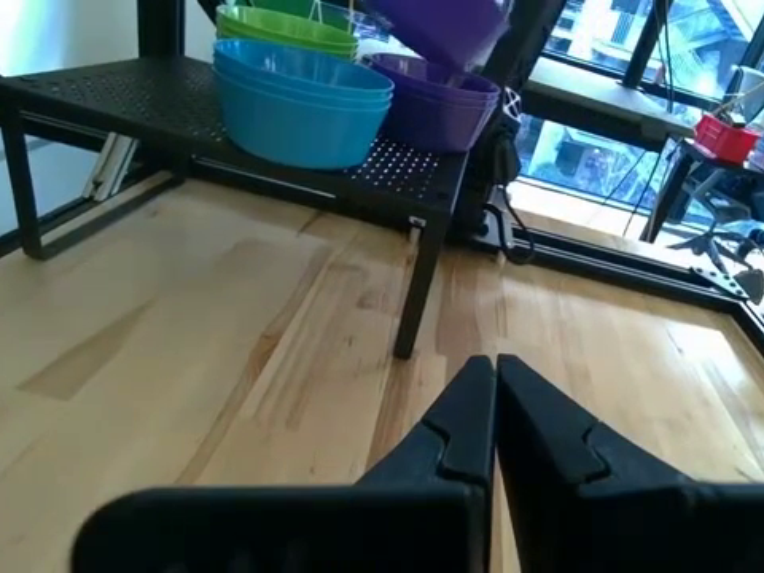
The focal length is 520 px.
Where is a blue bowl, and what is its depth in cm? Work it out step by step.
Pixel: (300, 134)
Edges: (223, 113), (372, 143)
Size in the image = sqrt((372 - 223)**2 + (143 - 113)**2) = 152 px
Real size ~ 9.5 cm
Depth = focal length * real size / size in the image = 520 * 9.5 / 152 = 32.5 cm
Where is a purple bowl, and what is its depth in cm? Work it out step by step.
Pixel: (430, 124)
Edges: (434, 150), (441, 103)
Size in the image = sqrt((441 - 434)**2 + (150 - 103)**2) = 48 px
Real size ~ 4.0 cm
Depth = focal length * real size / size in the image = 520 * 4.0 / 48 = 43.3 cm
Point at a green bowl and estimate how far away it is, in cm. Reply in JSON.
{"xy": [320, 37], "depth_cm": 44.6}
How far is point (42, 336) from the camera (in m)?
0.34
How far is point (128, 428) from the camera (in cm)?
30.0
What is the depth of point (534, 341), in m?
0.49
